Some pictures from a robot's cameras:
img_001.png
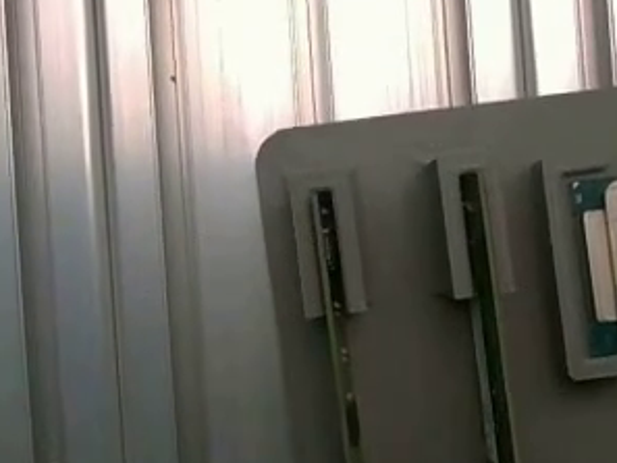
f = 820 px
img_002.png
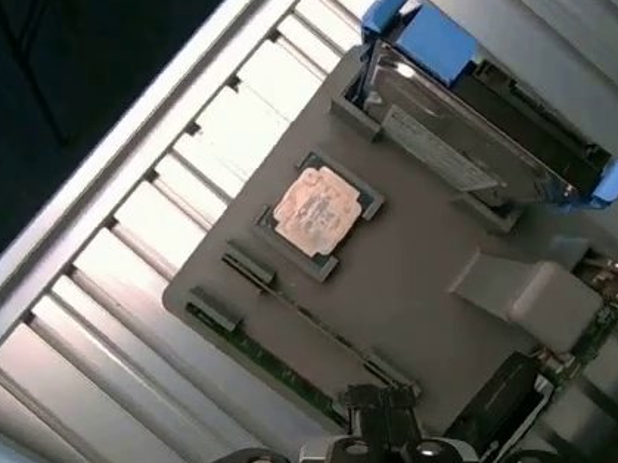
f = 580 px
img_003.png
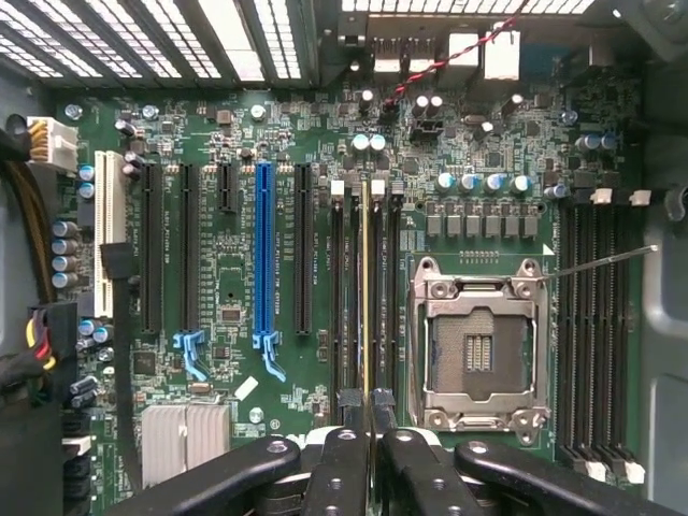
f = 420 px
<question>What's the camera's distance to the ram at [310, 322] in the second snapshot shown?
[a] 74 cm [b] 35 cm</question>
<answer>b</answer>
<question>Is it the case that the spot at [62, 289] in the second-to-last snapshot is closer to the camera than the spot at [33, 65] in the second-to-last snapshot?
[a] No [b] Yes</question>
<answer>b</answer>
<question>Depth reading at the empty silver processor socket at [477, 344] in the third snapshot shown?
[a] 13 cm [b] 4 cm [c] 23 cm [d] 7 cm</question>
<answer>c</answer>
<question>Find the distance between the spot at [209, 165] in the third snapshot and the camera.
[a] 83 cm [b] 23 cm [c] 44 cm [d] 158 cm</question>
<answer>b</answer>
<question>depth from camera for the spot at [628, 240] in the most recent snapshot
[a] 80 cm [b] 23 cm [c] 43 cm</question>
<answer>b</answer>
